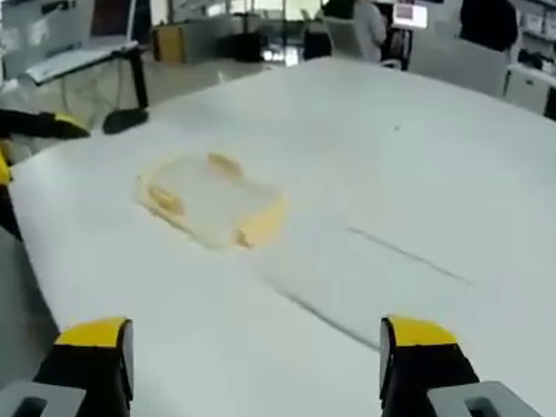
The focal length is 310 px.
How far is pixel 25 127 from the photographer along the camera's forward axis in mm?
235

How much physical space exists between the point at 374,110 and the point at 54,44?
18.770 feet

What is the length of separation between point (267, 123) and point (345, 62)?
728 mm

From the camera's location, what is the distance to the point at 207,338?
219mm

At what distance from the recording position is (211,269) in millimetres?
277

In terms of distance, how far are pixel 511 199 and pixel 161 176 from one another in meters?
0.516

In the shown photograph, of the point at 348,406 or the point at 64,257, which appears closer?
the point at 348,406

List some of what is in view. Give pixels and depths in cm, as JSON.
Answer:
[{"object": "container", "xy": [210, 202], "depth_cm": 35.3}]

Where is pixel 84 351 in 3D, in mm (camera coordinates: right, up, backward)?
(-59, -47, -75)

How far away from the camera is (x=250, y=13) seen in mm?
4451

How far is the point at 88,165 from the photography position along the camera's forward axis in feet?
1.414

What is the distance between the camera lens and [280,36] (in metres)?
4.551

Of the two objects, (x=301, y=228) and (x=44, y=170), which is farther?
(x=44, y=170)

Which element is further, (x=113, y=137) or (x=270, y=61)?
(x=270, y=61)

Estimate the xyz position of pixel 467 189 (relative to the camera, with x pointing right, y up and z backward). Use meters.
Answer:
(0.275, 0.020, -0.382)

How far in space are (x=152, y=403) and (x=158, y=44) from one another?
213.22 inches

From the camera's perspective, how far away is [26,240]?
0.929ft

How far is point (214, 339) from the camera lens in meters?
0.219
